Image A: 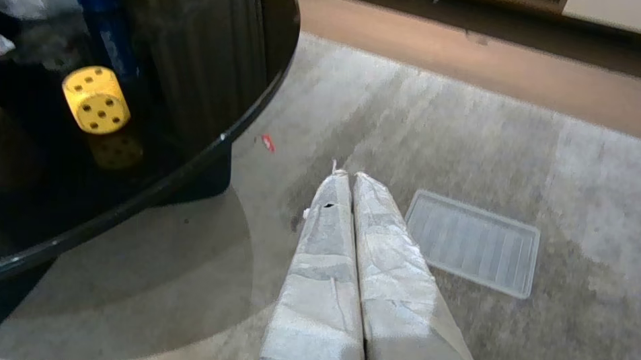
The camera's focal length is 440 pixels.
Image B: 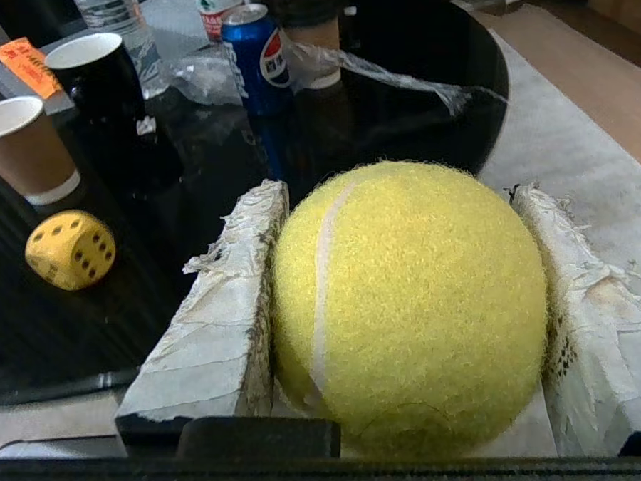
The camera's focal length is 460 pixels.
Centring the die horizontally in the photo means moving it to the right.
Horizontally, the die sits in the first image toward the left.
